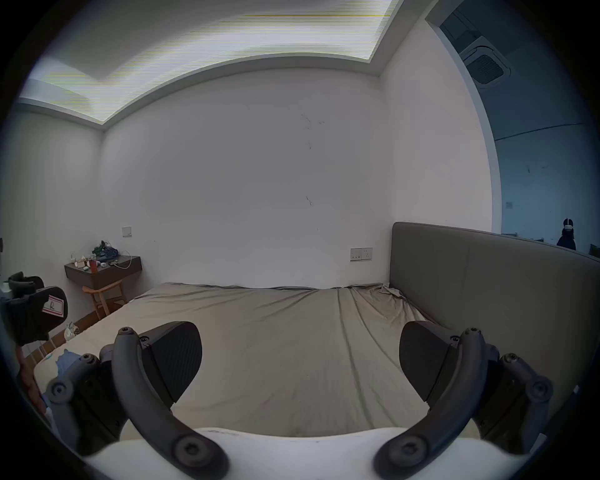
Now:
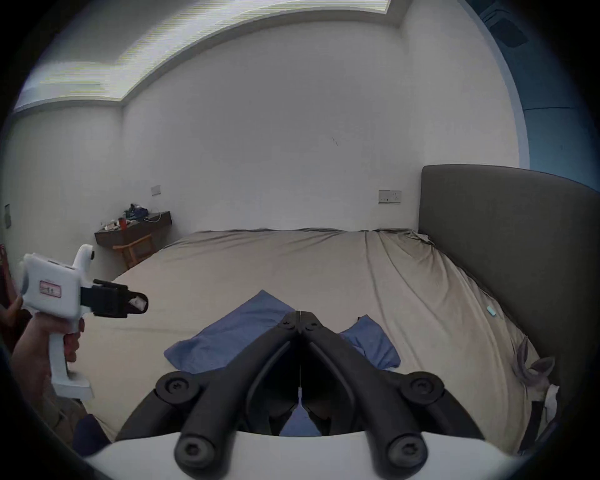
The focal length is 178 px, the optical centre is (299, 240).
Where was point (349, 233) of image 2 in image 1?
[322, 292]
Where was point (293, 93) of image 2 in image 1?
[270, 147]
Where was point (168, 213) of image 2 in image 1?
[138, 258]
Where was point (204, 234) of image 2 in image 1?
[175, 287]
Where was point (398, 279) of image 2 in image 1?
[372, 344]
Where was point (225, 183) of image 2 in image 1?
[198, 236]
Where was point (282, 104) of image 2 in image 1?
[259, 159]
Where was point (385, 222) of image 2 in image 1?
[357, 279]
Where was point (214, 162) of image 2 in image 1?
[187, 213]
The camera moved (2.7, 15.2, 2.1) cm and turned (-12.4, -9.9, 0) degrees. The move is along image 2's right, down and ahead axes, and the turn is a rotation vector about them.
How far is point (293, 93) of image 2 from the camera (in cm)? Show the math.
Same point in image 1: (270, 147)
Lens distortion: too large to triangulate
Estimated depth ≈ 100.5 cm
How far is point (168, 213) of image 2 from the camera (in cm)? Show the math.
Same point in image 1: (138, 258)
Lens distortion: too large to triangulate
Estimated depth ≈ 148.2 cm
